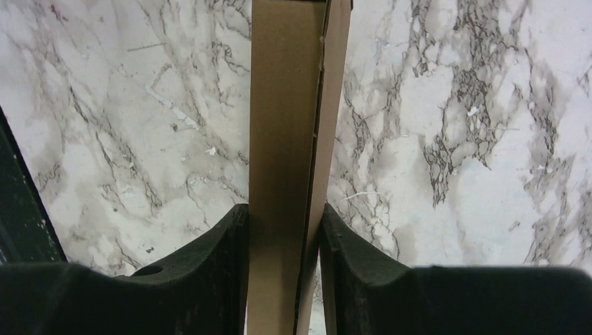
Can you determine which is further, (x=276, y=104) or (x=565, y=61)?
(x=565, y=61)

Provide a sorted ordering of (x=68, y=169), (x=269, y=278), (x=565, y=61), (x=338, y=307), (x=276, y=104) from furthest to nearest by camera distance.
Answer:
(x=68, y=169) > (x=565, y=61) > (x=269, y=278) > (x=276, y=104) > (x=338, y=307)

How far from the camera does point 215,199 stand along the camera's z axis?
0.960ft

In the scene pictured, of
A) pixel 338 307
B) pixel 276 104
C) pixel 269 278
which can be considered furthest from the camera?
pixel 269 278

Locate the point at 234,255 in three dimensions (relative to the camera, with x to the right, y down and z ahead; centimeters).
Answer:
(-2.0, 2.9, 10.3)

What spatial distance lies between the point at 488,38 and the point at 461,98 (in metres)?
0.047

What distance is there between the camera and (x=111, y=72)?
25.0 cm

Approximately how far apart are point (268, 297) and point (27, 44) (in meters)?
0.273

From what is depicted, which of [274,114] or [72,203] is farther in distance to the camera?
[72,203]

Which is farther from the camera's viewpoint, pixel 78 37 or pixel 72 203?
pixel 72 203

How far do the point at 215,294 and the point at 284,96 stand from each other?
0.066m

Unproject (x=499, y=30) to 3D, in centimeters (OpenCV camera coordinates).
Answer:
(15.3, -10.3, 23.1)

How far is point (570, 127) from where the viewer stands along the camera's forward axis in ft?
0.845

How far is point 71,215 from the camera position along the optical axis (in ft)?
0.996

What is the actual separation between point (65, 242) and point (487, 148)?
1.366ft

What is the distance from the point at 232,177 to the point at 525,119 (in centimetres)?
25.5

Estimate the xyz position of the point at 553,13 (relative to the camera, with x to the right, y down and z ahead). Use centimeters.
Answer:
(18.9, -11.3, 22.6)

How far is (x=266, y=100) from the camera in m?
0.109

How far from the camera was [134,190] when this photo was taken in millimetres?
291

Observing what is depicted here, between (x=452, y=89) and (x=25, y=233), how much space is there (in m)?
0.428

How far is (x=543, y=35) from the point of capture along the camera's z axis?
0.760ft

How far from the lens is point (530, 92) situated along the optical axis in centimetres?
24.8

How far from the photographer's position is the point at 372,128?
26.3 cm
